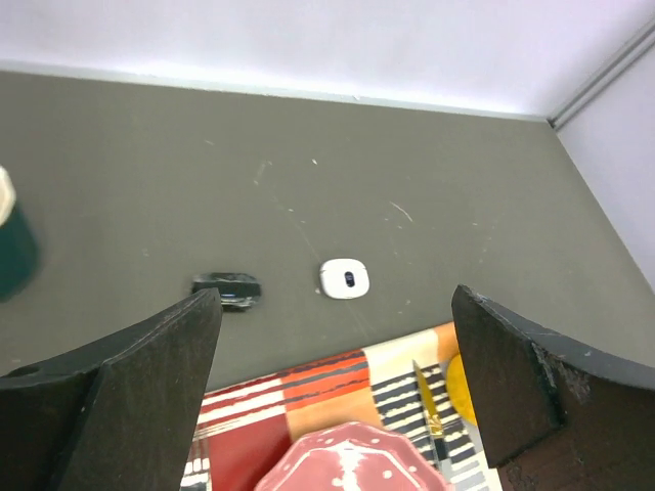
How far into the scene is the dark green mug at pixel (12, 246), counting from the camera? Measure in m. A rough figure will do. Maybe 0.29 metres.
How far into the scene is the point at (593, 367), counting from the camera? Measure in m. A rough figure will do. Maybe 0.07 metres.
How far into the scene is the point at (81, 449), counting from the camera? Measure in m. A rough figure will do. Maybe 0.07 metres.
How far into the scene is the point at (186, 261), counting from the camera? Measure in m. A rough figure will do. Maybe 0.41 metres.
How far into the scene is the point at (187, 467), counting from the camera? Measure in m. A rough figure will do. Maybe 0.32 metres.
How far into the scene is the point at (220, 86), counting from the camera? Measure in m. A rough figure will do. Maybe 0.55 metres.
